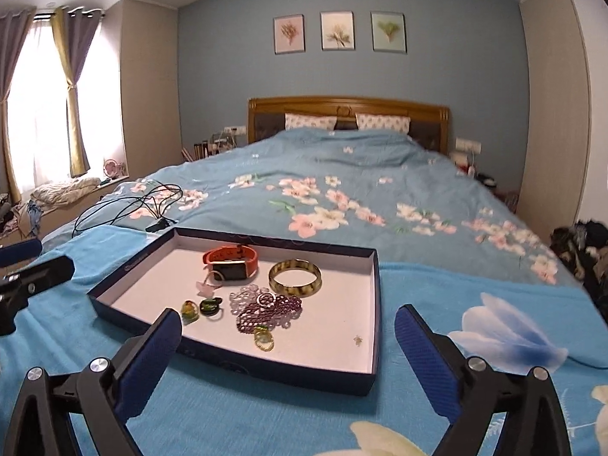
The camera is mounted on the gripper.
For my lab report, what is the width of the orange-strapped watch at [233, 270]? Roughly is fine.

61 millimeters.

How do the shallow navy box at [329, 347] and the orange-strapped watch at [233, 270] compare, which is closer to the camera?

The shallow navy box.

